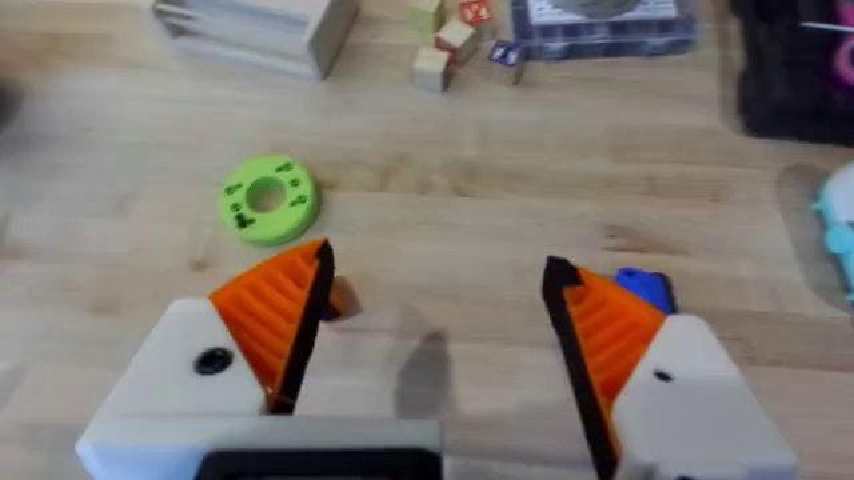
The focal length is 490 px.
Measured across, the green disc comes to 85 mm.
